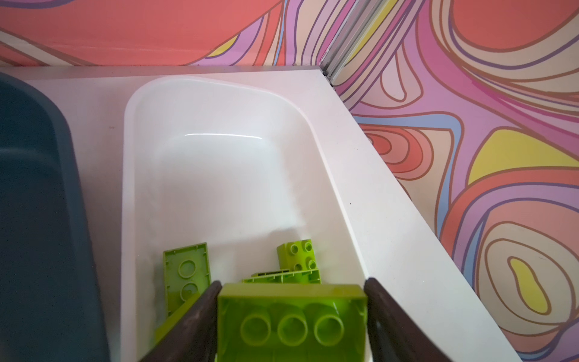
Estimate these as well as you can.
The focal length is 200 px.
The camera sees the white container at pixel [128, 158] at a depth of 0.126 metres.
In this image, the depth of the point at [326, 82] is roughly 0.410 metres.
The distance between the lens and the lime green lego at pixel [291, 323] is 0.080 metres.
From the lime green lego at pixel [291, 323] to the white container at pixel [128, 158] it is 0.129 metres.
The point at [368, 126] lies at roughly 0.457 metres from the camera.
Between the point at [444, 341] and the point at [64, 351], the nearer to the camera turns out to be the point at [64, 351].
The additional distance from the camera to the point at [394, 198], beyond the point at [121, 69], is 0.104 metres.
